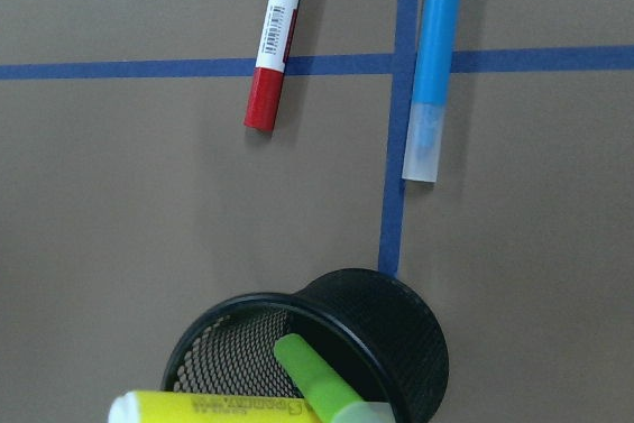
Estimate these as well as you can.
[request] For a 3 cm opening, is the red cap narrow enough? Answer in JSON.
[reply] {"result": true}
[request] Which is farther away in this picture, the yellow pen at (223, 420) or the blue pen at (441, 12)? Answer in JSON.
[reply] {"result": "blue pen"}
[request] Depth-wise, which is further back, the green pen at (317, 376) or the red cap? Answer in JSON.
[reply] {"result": "red cap"}
